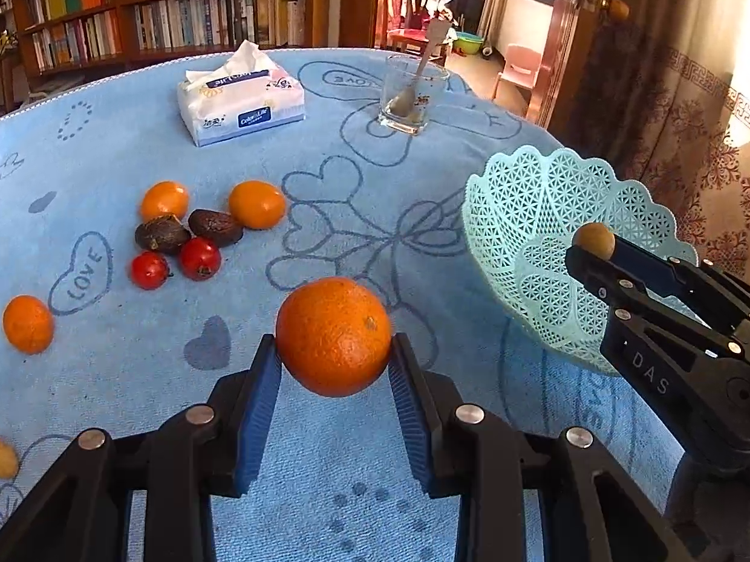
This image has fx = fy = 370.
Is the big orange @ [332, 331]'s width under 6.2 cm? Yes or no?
yes

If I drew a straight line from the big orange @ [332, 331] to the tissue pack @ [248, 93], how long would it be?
The real-world distance between the big orange @ [332, 331] and the tissue pack @ [248, 93] is approximately 32.1 cm.

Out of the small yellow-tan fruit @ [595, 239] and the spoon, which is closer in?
Between the small yellow-tan fruit @ [595, 239] and the spoon, the one that comes first in depth is the small yellow-tan fruit.

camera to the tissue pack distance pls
The tissue pack is at a depth of 35.3 cm.

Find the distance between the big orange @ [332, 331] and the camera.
From the viewpoint of this photo, the big orange @ [332, 331] is 10.3 cm away.

